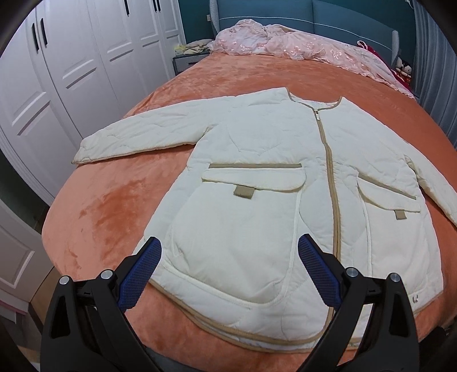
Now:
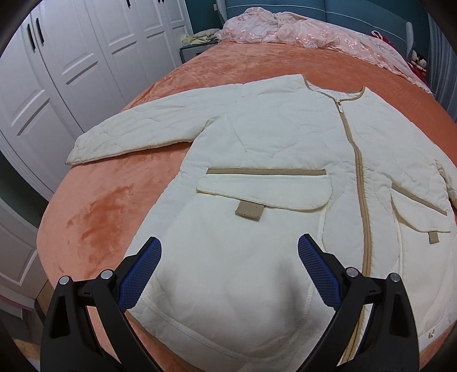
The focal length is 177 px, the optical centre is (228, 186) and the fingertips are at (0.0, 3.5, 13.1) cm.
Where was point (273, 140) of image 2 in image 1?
[261, 142]
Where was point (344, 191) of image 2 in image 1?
[316, 178]
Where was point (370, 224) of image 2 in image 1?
[338, 202]
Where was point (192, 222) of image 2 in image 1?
[200, 202]
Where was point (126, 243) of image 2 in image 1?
[142, 224]
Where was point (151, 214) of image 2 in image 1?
[164, 200]
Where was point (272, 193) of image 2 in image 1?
[260, 179]
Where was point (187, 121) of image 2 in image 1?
[189, 127]
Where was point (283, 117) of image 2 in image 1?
[268, 124]
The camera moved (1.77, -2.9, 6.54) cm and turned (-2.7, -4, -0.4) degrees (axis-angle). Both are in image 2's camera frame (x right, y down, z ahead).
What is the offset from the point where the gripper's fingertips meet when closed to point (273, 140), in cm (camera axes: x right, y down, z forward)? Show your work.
In image 1: (261, 142)
Lens distortion: small
With the camera's turn undone = (261, 142) rotated by (2.7, 4, 0.4) degrees = (275, 133)
Disparity in y = 133 - 140 = -7 px, too small to triangulate
Depth by eye ≈ 24.9 cm
Right of the camera ≈ 6.7 cm
Down from the camera ≈ -6.7 cm
From the fingertips = (right, down, depth) - fingertips = (6.7, -6.7, 24.9) - (0.0, 3.5, 13.1) = (6.7, -10.2, 11.8) cm
Between the fingers? no
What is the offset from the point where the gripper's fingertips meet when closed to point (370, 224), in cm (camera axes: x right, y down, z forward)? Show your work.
In image 1: (338, 202)
Lens distortion: too large to triangulate
Depth by eye ≈ 15.2 cm
Right of the camera ≈ 16.5 cm
Down from the camera ≈ 4.4 cm
From the fingertips = (right, down, depth) - fingertips = (16.5, 4.4, 15.2) - (0.0, 3.5, 13.1) = (16.5, 0.9, 2.1) cm
Between the fingers? no
